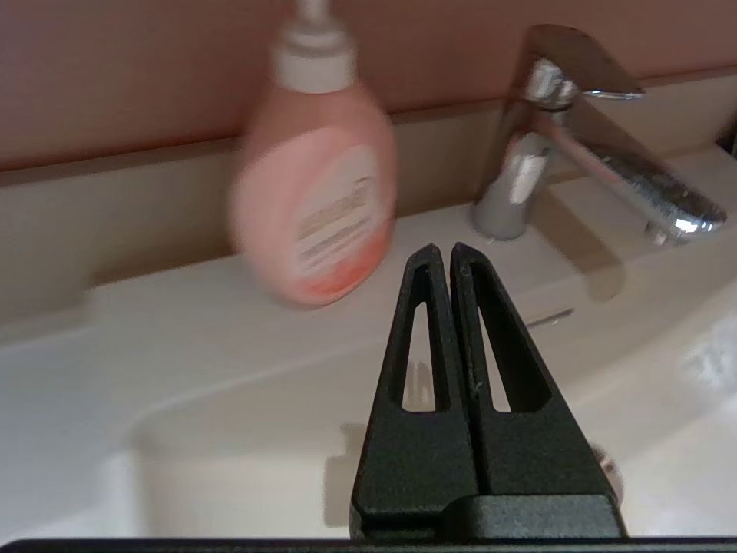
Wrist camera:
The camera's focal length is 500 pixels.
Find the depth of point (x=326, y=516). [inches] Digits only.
14.3
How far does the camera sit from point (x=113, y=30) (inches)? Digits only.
10.5
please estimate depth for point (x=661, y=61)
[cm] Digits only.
40.5
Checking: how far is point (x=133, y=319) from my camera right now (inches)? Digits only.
13.9
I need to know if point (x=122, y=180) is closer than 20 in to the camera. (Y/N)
Y
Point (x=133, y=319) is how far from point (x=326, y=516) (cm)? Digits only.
19.7
